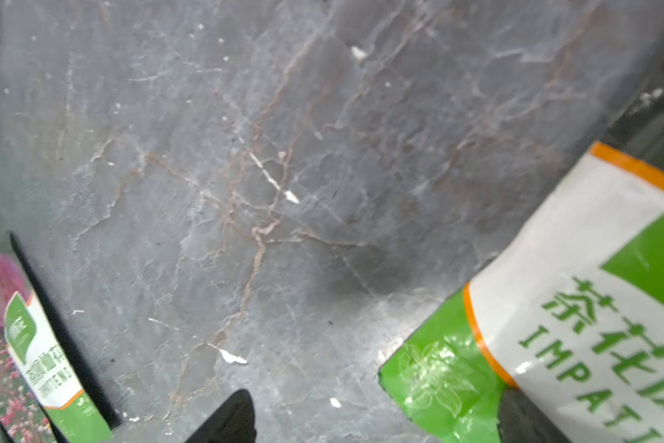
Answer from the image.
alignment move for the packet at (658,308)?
2 inches right, 2 inches up

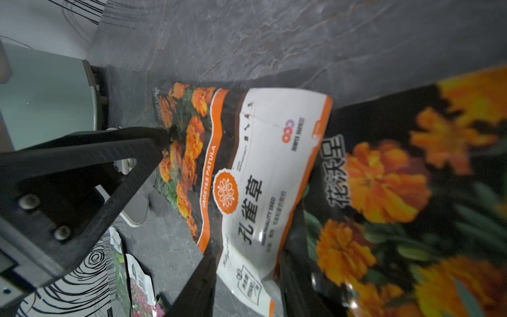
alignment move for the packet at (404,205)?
2 inches right, 2 inches up

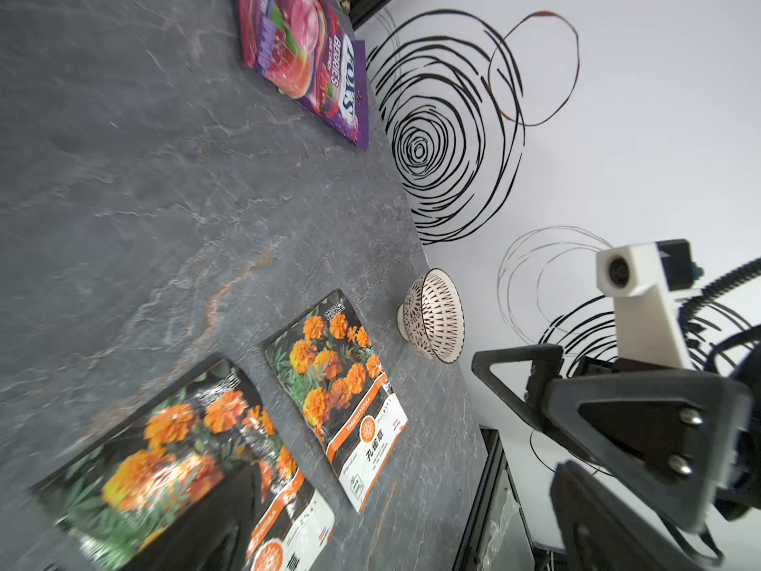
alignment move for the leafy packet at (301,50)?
4 inches left, 6 inches up

